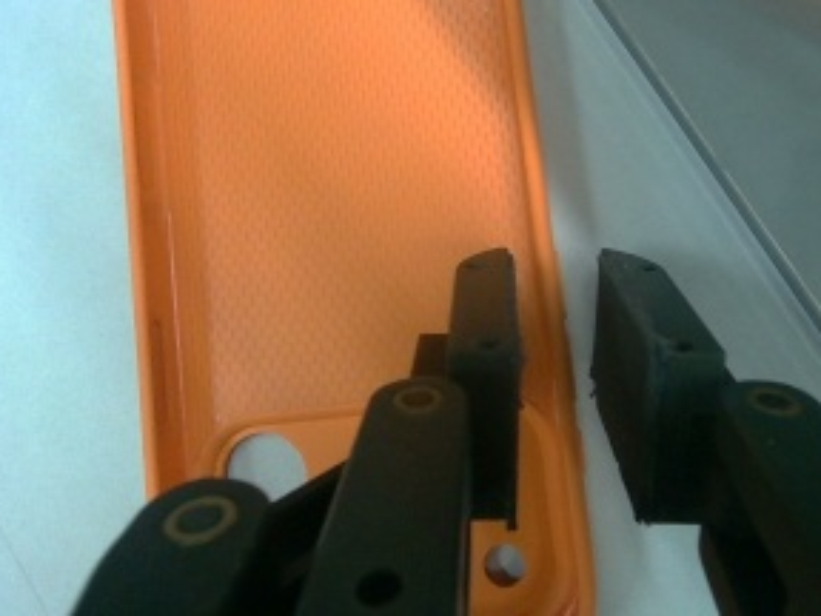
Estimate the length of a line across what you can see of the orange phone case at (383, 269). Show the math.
Actual size: about 7.9 cm
Edge pixels: (136, 287), (554, 258)
Apparent size = sqrt((554 - 136)^2 + (287 - 258)^2) = 419 px
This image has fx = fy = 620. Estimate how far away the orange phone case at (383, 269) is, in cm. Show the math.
Depth = focal length * actual size / apparent size = 620 * 7.9 / 419 = 11.7 cm
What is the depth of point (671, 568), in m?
0.114
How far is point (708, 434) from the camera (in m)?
0.074
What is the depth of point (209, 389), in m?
0.118
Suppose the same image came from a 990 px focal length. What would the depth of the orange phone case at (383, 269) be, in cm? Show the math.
Depth = focal length * actual size / apparent size = 990 * 7.9 / 419 = 18.7 cm
